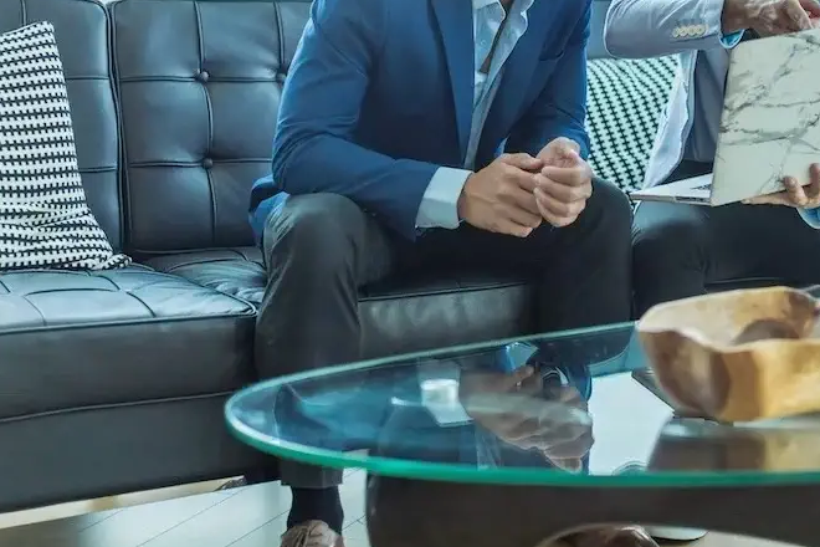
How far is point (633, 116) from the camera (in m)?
2.748
